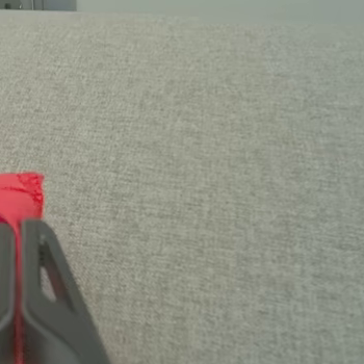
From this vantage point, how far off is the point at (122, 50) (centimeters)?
26.5
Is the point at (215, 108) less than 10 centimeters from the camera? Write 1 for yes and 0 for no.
0
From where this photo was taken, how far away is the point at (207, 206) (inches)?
7.3
